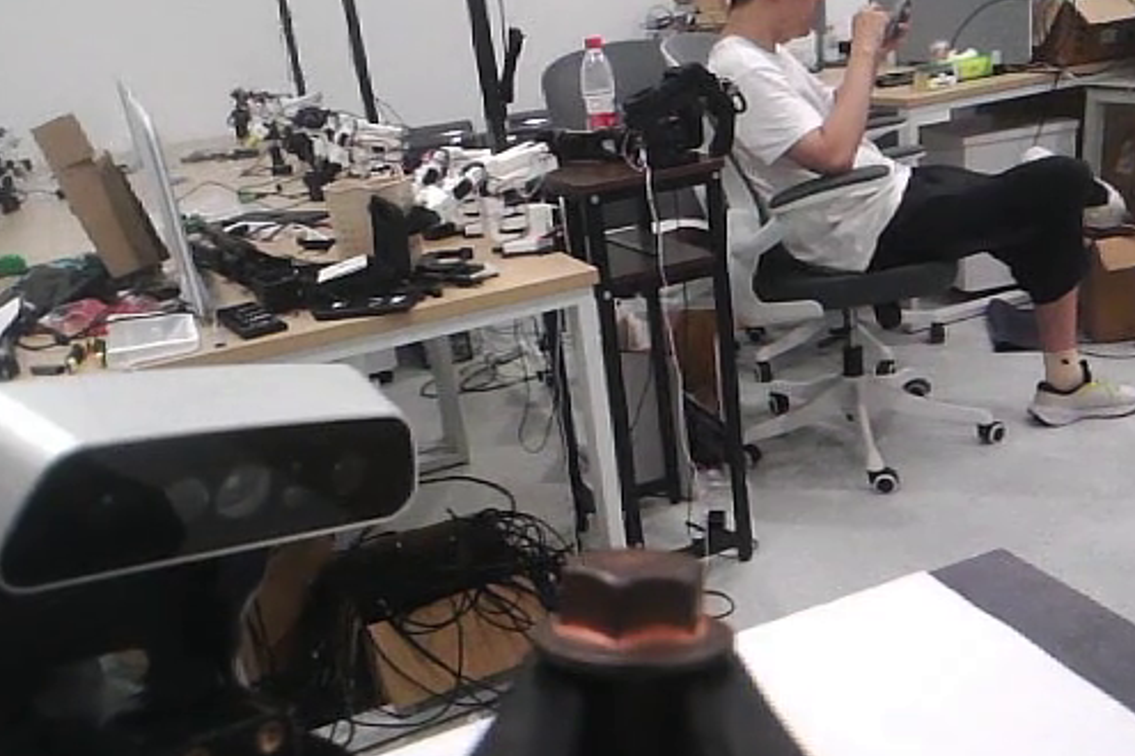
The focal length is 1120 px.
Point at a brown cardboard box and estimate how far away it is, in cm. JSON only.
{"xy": [1129, 280], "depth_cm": 317.4}
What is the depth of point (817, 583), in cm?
225.6
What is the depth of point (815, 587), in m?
2.239
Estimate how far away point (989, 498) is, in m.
2.508
